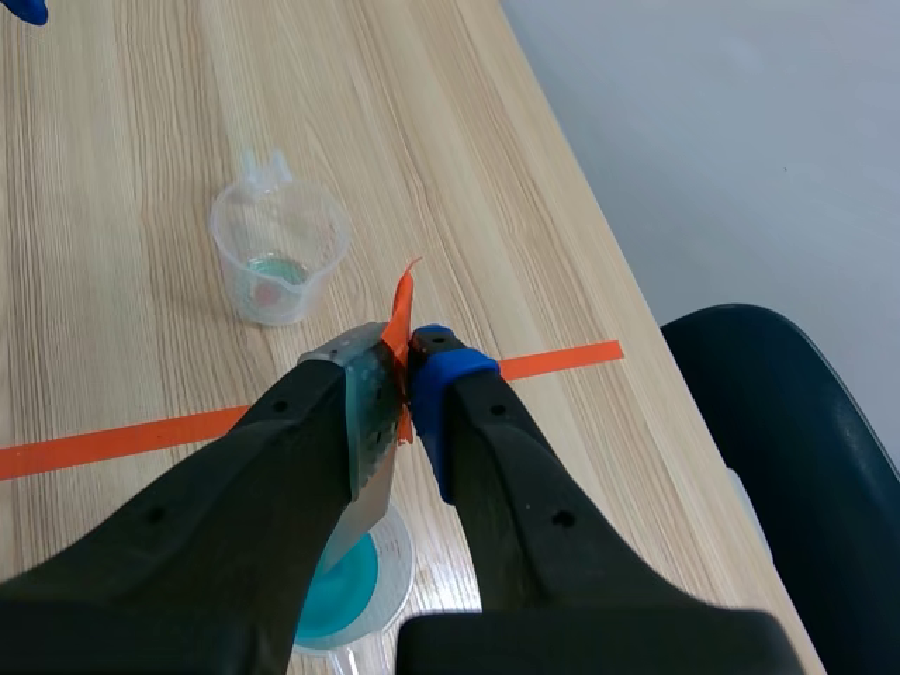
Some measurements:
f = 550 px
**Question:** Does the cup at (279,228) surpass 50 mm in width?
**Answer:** Yes

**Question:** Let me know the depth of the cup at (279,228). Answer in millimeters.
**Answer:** 482 mm

